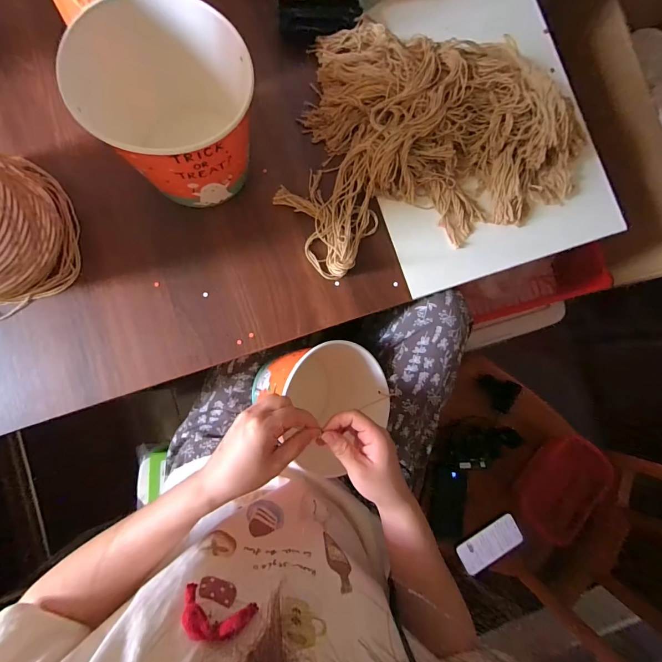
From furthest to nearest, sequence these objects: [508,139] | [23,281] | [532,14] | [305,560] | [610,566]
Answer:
[610,566] → [532,14] → [508,139] → [23,281] → [305,560]

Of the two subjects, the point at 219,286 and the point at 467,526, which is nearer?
the point at 219,286

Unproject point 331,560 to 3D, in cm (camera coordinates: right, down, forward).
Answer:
(0.0, 22.6, 33.2)

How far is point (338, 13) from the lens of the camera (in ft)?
1.540

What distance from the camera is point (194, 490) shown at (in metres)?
0.301

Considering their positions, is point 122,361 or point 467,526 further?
point 467,526

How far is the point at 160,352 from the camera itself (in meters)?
0.411

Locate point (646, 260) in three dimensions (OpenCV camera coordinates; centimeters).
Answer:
(66.7, -14.8, 71.5)

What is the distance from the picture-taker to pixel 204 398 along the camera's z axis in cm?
50.6

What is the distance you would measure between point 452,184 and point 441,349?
0.219m

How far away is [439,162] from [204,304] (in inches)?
14.10

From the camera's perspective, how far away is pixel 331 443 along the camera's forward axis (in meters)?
0.342

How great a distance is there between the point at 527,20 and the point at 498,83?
0.175 metres

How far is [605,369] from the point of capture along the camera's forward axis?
1317 millimetres

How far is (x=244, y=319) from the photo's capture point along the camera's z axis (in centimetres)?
42.5

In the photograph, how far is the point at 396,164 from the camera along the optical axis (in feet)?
1.369

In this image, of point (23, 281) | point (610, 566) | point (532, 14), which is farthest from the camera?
point (610, 566)

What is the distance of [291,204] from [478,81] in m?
0.287

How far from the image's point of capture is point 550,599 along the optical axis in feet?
2.593

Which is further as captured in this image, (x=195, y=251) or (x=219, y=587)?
(x=195, y=251)

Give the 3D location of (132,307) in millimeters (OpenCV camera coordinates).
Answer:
(-242, -28, 413)

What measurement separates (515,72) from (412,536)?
576 millimetres

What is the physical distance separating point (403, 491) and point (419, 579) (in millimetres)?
106
